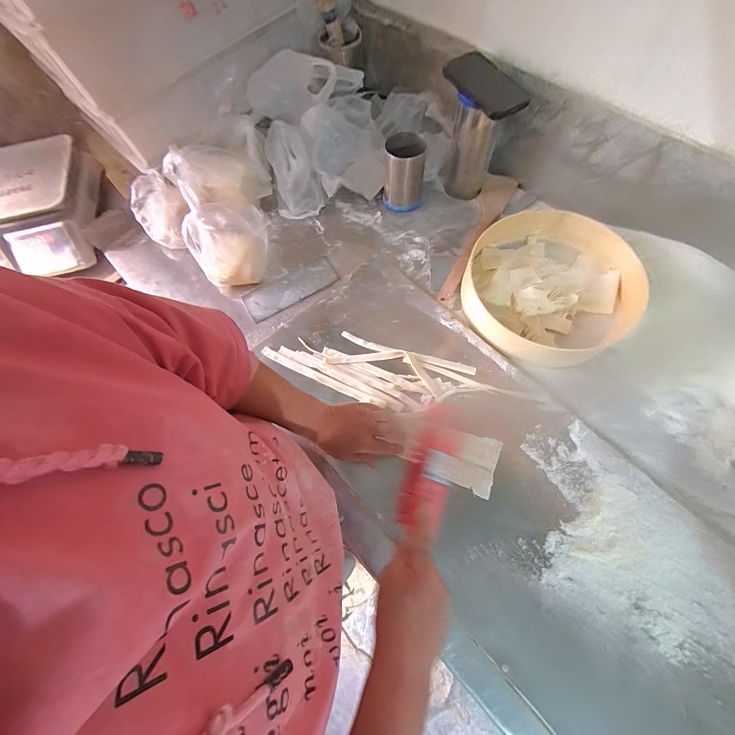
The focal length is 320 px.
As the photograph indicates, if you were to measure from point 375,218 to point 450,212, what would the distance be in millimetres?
171

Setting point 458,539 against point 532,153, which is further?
point 532,153

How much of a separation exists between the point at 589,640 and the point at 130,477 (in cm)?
57.4

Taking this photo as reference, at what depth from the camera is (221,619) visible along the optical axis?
0.607ft

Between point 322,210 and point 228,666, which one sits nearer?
point 228,666

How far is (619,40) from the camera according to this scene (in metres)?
0.48

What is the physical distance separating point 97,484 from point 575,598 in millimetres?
567

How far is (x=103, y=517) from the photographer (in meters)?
0.16

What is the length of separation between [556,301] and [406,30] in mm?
675

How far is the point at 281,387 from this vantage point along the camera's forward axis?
0.42m

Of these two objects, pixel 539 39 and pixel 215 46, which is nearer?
pixel 539 39

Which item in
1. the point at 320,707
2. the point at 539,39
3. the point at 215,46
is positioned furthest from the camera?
the point at 215,46

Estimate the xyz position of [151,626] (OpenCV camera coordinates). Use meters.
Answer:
(-0.097, 0.116, 0.143)

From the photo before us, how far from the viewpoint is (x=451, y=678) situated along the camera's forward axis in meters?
1.11

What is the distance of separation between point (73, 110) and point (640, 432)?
1.43 m

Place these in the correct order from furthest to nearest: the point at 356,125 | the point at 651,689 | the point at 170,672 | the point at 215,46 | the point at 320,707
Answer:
1. the point at 356,125
2. the point at 215,46
3. the point at 651,689
4. the point at 320,707
5. the point at 170,672

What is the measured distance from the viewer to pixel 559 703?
1.311 feet

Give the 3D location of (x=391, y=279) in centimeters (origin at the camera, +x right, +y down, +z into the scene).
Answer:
(4.8, -17.8, 63.9)

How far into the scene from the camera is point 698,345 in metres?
0.55

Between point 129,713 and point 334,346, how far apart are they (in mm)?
489

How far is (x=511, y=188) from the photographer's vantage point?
0.73 metres

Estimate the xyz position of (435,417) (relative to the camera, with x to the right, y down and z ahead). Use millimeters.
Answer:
(114, 84, 529)

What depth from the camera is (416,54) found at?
0.71 metres
